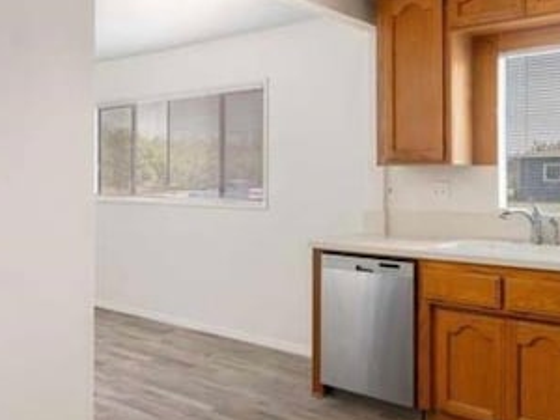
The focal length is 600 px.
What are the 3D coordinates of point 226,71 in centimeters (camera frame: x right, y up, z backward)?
(-43, 112, -491)

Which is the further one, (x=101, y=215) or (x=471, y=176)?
(x=101, y=215)

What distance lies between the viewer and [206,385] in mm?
3771

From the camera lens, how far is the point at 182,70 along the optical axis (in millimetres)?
5272

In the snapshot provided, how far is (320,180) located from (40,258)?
2509mm

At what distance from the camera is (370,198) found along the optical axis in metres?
3.96

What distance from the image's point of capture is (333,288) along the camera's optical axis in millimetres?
3419

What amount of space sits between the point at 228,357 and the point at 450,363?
1.81 meters

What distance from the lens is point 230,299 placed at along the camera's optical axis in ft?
16.0

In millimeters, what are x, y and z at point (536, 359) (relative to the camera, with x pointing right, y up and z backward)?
(1196, -694, -2765)

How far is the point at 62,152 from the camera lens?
84.6 inches

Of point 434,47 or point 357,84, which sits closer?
point 434,47

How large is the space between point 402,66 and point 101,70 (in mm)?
3631

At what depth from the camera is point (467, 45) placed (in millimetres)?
3419

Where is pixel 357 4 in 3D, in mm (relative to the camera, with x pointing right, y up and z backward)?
(468, 1233, -3584)

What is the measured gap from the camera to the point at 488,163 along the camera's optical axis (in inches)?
137

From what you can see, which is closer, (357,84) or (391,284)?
(391,284)

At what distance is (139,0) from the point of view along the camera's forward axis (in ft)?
12.7

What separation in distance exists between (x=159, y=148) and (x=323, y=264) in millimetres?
2629

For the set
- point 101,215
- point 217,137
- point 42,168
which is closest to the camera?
point 42,168

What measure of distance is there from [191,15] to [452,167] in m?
2.09

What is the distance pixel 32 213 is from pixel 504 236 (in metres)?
2.51

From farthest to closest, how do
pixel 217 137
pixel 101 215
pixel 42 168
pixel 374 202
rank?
pixel 101 215 → pixel 217 137 → pixel 374 202 → pixel 42 168
